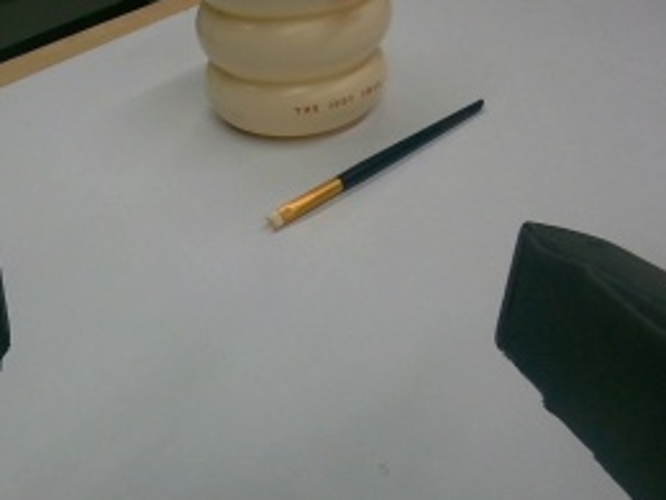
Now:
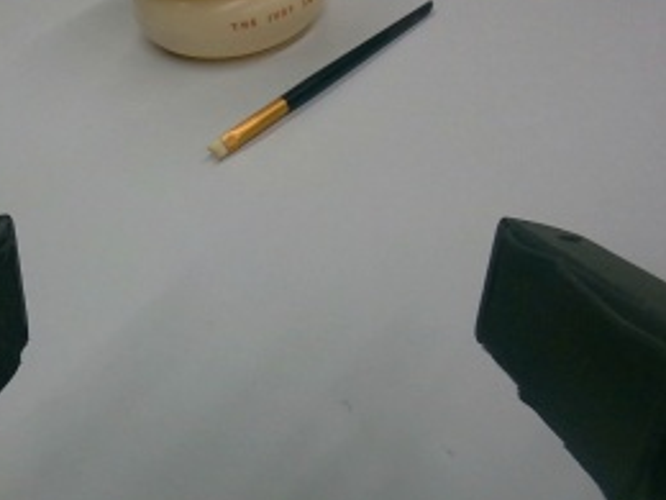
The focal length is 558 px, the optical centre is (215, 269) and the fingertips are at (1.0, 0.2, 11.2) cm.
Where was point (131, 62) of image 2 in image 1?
[198, 136]
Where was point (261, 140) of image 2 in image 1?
[315, 215]
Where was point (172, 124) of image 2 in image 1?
[233, 194]
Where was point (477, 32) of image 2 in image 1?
[525, 129]
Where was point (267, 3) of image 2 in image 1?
[329, 92]
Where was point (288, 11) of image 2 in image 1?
[347, 100]
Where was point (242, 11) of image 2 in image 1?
[305, 97]
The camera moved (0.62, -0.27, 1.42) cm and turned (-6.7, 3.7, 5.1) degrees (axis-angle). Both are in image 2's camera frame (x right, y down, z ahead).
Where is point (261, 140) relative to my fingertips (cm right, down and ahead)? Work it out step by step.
In image 1: (315, 215)
Lens distortion: small
With the camera's turn undone = (315, 215) rotated by (6.7, -3.7, -5.1) degrees = (272, 142)
Disparity in x = 272 − 261 = 11 px
Pixels from centre = 272 − 215 = 57 px
Depth = (focal length × move right − pixels from centre × move ahead) ÷ disparity = (558 × 0.62 − 57 × 1.42) ÷ 11 = (345.96 − 80.94) ÷ 11 = 265.02 ÷ 11 = 24.1 cm
Right of the camera = (x − centre x) × depth ÷ focal length = (261 − 215) × 24.1 ÷ 558 = 2.0 cm
Down from the camera = (y − centre y) × depth ÷ focal length = (140 − 269) × 24.1 ÷ 558 = -5.6 cm
Offset = (right, down, depth) − fingertips = (2.0, -5.6, 24.1) − (1.0, 0.2, 11.2) = (1.0, -5.8, 12.9) cm
Between the fingers? no
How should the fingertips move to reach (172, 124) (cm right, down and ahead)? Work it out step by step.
In image 1: (233, 194)
Lens distortion: small
With the camera's turn undone = (233, 194) rotated by (6.7, -3.7, -5.1) degrees = (187, 126)
Disparity in x = 187 − 172 = 15 px
Pixels from centre = 187 − 215 = -28 px
Depth = (focal length × move right − pixels from centre × move ahead) ÷ disparity = (558 × 0.62 − (-28) × 1.42) ÷ 15 = (345.96 − (-39.76)) ÷ 15 = 385.72 ÷ 15 = 25.7 cm
Right of the camera = (x − centre x) × depth ÷ focal length = (172 − 215) × 25.7 ÷ 558 = -2.0 cm
Down from the camera = (y − centre y) × depth ÷ focal length = (124 − 269) × 25.7 ÷ 558 = -6.7 cm
Offset = (right, down, depth) − fingertips = (-2.0, -6.7, 25.7) − (1.0, 0.2, 11.2) = (-3.0, -6.9, 14.5) cm
Between the fingers? no
